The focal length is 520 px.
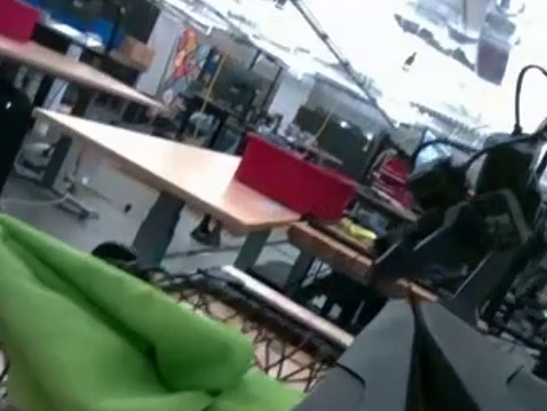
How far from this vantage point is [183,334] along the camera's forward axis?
1.221ft

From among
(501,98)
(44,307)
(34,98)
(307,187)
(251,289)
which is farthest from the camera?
(501,98)

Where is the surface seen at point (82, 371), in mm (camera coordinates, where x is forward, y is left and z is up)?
(322, 109, -98)

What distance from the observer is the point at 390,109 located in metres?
5.573

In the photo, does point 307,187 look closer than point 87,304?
No

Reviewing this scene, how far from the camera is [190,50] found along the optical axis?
5684mm

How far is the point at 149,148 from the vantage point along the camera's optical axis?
2.102m

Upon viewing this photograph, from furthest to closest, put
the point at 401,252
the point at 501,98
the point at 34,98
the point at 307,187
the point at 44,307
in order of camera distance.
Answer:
the point at 501,98 > the point at 34,98 > the point at 307,187 > the point at 401,252 > the point at 44,307

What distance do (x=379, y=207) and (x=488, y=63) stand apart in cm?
278.9

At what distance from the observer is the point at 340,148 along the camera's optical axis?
17.979 ft

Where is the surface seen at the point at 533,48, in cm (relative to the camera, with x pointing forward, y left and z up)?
(491.5, -259.1, 158.4)

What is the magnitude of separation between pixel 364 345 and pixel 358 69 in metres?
5.852

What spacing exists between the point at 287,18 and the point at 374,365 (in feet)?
20.153

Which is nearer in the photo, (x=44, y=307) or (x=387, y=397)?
(x=387, y=397)

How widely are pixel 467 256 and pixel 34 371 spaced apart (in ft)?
1.199

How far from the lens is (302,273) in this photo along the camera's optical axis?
7.560 feet

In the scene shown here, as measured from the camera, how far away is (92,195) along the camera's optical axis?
14.388ft

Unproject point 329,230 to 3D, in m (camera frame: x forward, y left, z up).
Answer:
(2.102, -0.232, -0.101)

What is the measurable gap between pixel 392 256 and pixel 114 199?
166.14 inches

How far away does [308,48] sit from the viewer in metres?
5.824

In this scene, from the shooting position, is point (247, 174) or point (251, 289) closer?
point (251, 289)

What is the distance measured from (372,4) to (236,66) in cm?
159.4

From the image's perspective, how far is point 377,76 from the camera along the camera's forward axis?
18.415 ft
